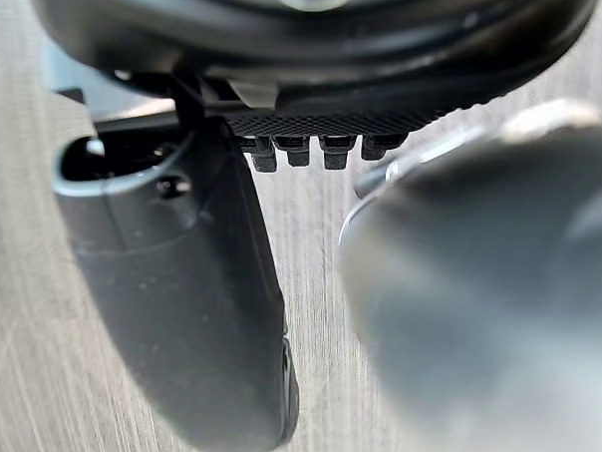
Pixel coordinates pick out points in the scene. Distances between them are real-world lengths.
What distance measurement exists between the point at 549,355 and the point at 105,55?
16.6cm

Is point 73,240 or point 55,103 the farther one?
point 55,103

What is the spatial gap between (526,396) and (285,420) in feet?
0.363

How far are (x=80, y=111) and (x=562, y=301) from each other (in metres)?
0.835

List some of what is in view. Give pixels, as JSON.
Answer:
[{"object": "floor", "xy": [18, 361]}]

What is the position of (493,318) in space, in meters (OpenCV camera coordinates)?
(0.082, 0.039, 0.125)

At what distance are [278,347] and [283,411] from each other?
0.020 metres

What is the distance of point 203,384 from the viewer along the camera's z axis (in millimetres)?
60

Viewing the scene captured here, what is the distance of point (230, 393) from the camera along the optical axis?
64 mm

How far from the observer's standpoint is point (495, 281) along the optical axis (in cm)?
12.1

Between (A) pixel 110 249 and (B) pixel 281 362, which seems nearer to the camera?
(A) pixel 110 249

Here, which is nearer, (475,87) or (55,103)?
(475,87)

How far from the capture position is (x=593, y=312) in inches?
4.34

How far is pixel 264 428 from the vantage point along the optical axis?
73mm

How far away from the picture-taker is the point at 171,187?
0.045 m

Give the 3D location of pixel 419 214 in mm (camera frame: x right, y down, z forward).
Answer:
(61, -6, 155)

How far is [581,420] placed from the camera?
0.365 feet

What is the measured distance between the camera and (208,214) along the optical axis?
0.049m
